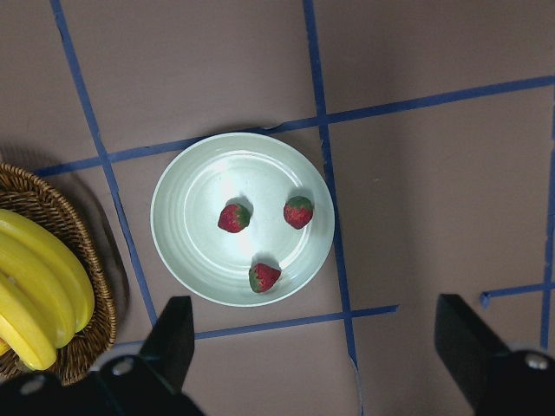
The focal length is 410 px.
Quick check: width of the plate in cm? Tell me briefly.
Probably around 19.7 cm.

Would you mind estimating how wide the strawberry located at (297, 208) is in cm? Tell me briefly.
The strawberry located at (297, 208): about 3.3 cm.

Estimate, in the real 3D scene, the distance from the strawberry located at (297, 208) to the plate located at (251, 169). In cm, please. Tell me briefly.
I'd say 6.4 cm.

